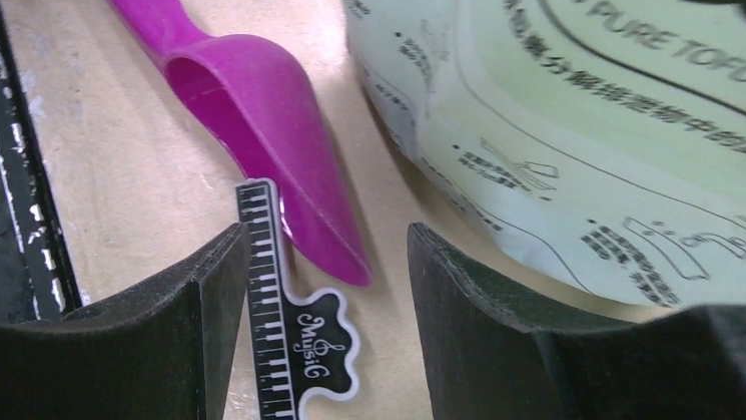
Which of the handle at 148,6 or the magenta scoop at 237,78 sits with a smaller gap to the image's lower border? -> The magenta scoop.
If the photo were a map with north at the top, would the handle at 148,6 be south of the magenta scoop at 237,78? -> No.
